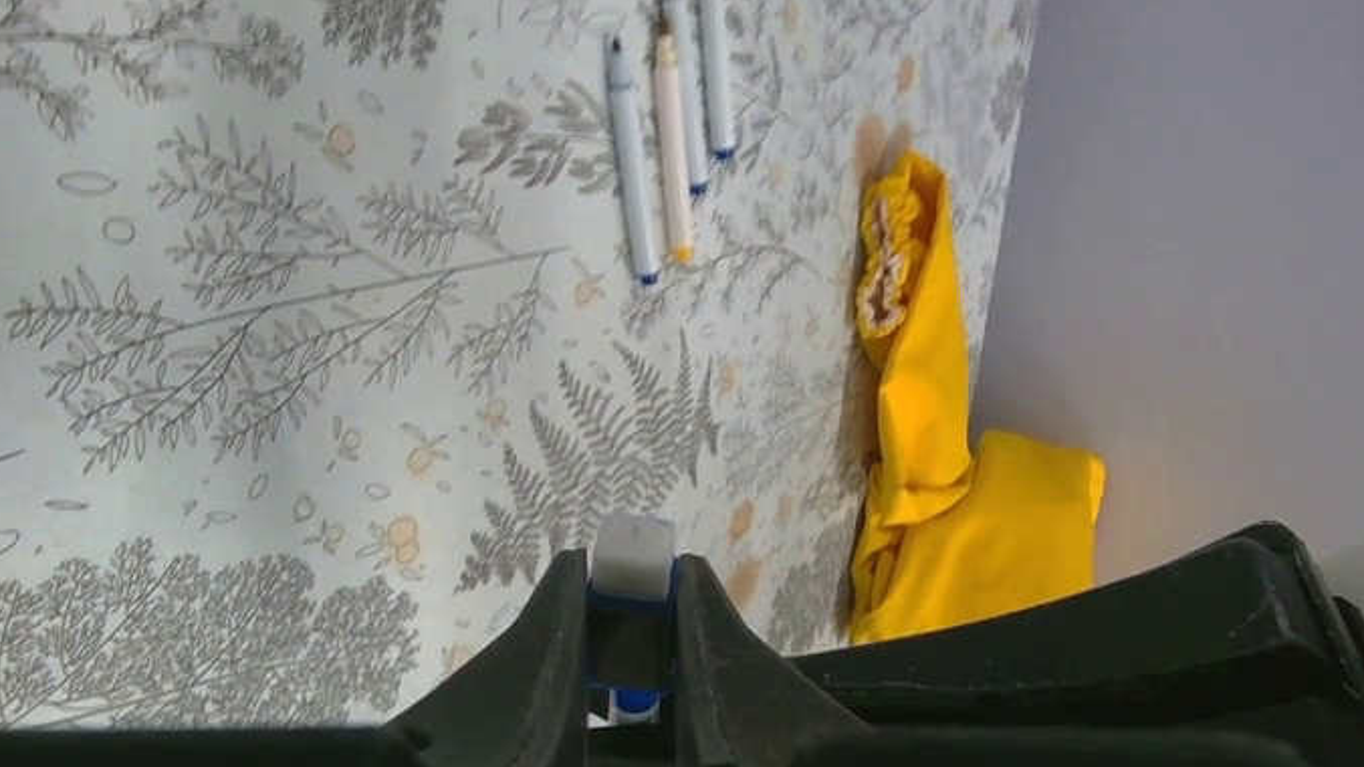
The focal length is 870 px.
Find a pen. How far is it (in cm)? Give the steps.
Pixel: (624, 120)
Endpoints: (614, 37), (648, 285)
Size in the image = sqrt((648 - 614)**2 + (285 - 37)**2) = 250 px
Physical size ~ 8.8 cm
Distance from the camera = focal length * physical size / size in the image = 870 * 8.8 / 250 = 30.6 cm
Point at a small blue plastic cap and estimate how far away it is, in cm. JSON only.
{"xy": [636, 701], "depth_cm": 14.8}
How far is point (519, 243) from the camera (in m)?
0.288
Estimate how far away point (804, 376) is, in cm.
46.5
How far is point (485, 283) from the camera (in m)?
0.281
